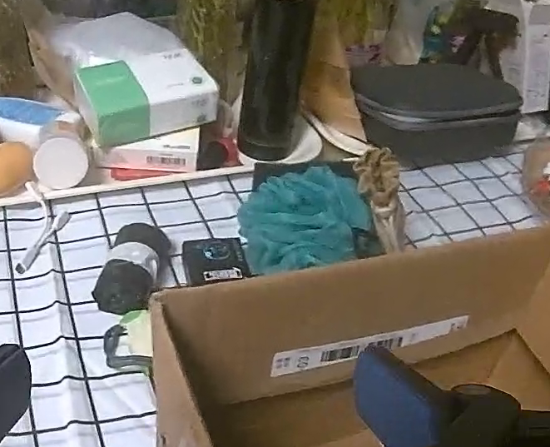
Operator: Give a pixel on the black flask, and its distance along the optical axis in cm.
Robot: <278, 59>, 62.0 cm
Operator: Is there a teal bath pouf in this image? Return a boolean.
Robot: True
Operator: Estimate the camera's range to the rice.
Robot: I can't see the rice here.
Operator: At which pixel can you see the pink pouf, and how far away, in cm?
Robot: I'd need a view that shows the pink pouf, and this one doesn't.
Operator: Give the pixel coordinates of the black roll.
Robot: <134, 265>
